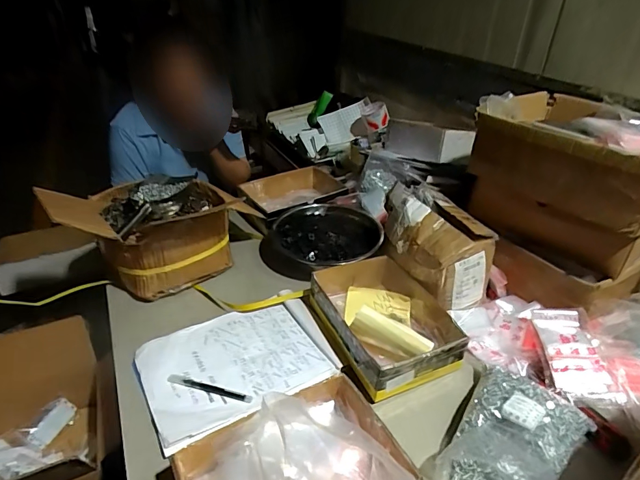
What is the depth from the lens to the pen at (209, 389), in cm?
63.3
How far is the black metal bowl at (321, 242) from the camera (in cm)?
90.8
